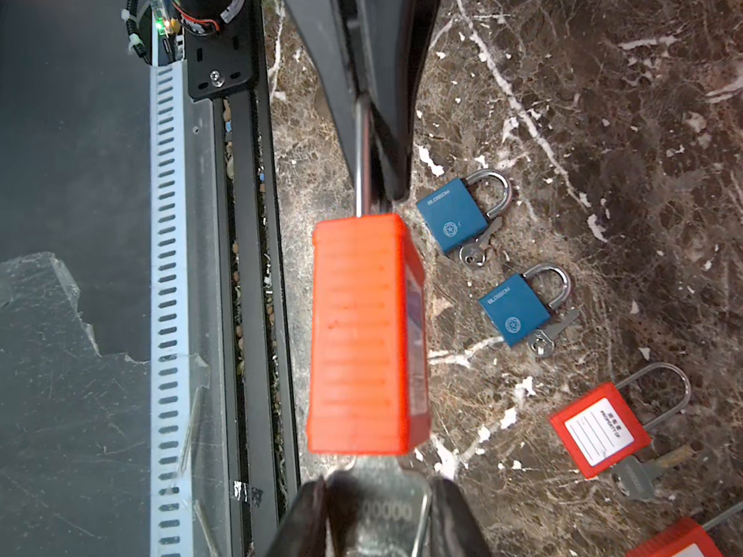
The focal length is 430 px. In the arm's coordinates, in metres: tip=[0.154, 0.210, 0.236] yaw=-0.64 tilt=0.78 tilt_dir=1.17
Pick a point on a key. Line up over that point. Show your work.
Key: at (379, 524)
Going straight down, the gripper lands at: (368, 502)
Offset right in the image ~ 0.004 m
Offset up in the image ~ -0.003 m
Image right, in the arm's axes = (cos(yaw), sin(yaw)) = (cos(-0.64), sin(-0.64)) = (0.802, -0.597)
Image up, in the arm's axes = (-sin(yaw), cos(yaw)) = (0.597, 0.802)
Move = offset right * image right + offset up * image up = 0.004 * (0.802, -0.597) + (-0.003) * (0.597, 0.802) = (0.001, -0.005) m
Target = tip + move = (0.154, 0.210) + (0.001, -0.005) = (0.155, 0.205) m
Length of the move = sqrt(0.001**2 + (-0.005)**2) = 0.005 m
Lined up already (within 0.02 m)? 0.005 < 0.02, so yes
